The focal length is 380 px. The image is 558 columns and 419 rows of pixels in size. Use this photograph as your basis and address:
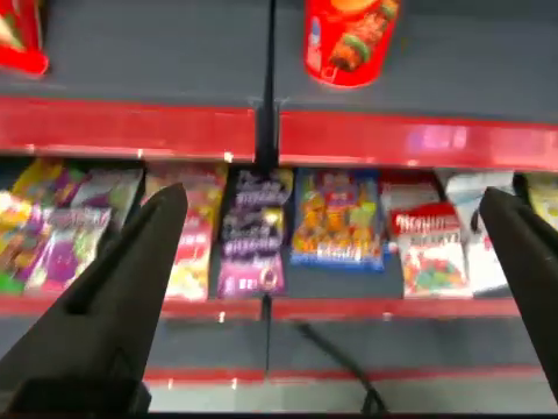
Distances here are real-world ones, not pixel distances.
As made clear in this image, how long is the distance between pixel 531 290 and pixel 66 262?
59.5 centimetres

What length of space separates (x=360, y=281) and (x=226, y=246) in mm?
216

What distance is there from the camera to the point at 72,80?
0.256m

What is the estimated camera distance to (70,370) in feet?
0.223

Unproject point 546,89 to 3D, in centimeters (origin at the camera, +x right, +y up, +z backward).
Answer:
(20.5, 9.3, -27.4)

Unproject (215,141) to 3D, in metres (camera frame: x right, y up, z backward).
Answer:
(-0.044, 0.047, -0.266)

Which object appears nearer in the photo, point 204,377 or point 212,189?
point 212,189

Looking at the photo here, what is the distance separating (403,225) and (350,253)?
110 millimetres

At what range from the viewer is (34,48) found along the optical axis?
0.260 metres

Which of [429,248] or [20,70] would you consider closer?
[20,70]

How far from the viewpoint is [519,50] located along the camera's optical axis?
11.75 inches

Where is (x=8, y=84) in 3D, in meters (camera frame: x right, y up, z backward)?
(-0.170, 0.079, -0.250)

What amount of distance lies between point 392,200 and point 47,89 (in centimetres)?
53.0

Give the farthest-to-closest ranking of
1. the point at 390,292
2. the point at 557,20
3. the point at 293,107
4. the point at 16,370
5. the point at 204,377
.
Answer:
the point at 204,377, the point at 390,292, the point at 557,20, the point at 293,107, the point at 16,370

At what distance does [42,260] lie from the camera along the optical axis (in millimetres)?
562

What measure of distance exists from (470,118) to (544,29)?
15.1cm

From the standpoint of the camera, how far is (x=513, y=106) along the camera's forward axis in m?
0.261

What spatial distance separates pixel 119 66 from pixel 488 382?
1.266 m

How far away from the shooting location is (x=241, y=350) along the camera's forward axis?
923 millimetres

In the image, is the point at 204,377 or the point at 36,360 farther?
the point at 204,377

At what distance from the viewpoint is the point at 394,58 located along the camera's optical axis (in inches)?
11.10

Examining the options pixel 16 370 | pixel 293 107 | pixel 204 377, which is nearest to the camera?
pixel 16 370

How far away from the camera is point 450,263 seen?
0.600m
